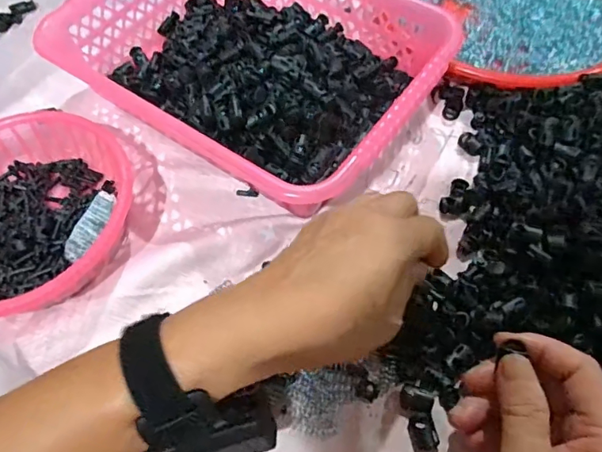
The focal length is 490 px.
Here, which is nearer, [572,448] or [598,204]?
[572,448]

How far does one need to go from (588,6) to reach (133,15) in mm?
424

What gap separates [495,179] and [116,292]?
294 millimetres

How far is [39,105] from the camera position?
17.43 inches

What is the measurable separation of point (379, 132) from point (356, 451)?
0.667 ft

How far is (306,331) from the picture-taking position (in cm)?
23.5

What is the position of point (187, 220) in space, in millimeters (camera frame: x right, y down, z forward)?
(-92, -4, 392)

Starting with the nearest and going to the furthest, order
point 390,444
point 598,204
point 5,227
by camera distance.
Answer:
point 390,444
point 598,204
point 5,227

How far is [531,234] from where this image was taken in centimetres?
34.3

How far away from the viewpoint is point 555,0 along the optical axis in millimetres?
462

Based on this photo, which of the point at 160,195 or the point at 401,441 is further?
the point at 160,195

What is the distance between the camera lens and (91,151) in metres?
0.412

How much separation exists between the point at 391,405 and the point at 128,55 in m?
0.394

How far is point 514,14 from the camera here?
464 mm

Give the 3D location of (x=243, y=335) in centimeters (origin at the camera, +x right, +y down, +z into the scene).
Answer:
(-2.7, 5.2, 23.2)

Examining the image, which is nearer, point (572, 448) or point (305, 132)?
point (572, 448)

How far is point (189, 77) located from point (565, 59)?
32.7 cm

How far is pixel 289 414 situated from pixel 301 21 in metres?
0.326

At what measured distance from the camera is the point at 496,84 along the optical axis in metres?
0.425

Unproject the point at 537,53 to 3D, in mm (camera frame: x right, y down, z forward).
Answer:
(208, -152, 446)

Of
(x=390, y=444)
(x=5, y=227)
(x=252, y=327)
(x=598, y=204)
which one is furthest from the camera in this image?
(x=5, y=227)

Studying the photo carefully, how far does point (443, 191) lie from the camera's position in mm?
398

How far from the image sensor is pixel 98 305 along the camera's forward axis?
346mm
